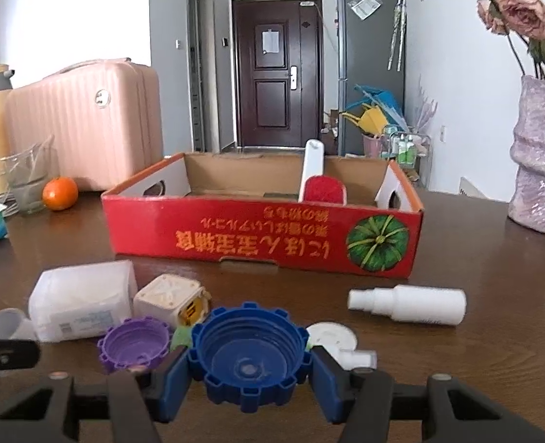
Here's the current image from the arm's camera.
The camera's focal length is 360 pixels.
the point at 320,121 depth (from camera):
184 in
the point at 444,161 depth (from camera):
68 in
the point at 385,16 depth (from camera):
101 in
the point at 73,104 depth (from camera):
21 in
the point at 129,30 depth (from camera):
97 in
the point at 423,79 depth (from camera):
84 in
